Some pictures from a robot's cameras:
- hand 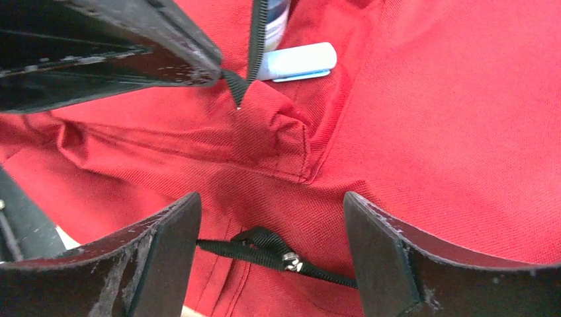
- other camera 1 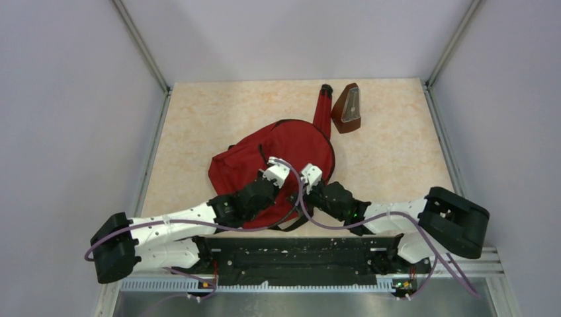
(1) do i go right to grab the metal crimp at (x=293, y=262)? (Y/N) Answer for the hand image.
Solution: Y.
